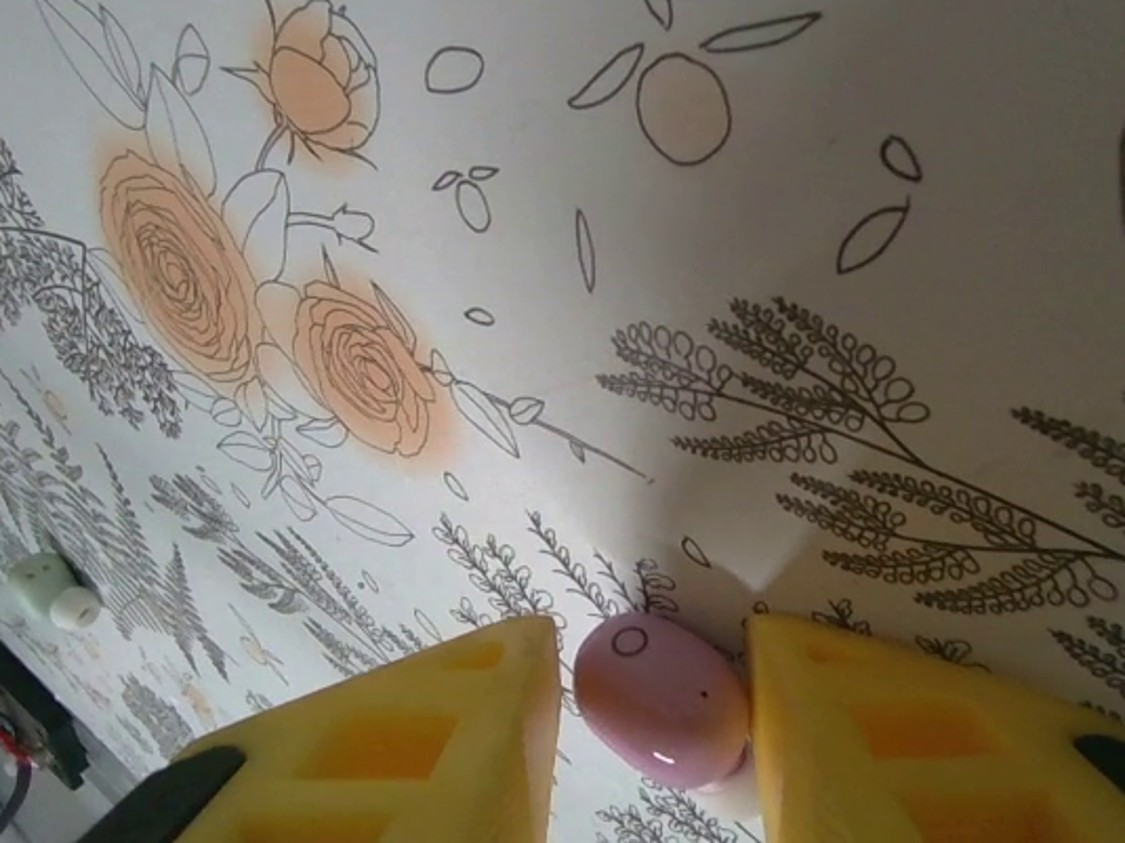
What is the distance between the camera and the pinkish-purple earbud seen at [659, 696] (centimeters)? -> It's about 9.0 centimeters away.
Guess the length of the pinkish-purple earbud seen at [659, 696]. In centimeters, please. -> It's 2.3 centimeters long.
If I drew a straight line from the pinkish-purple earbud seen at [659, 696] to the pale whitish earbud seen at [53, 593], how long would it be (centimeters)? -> My estimate is 23.4 centimeters.
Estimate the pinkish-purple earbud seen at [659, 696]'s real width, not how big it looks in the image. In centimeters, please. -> I'd say 1.6 centimeters.
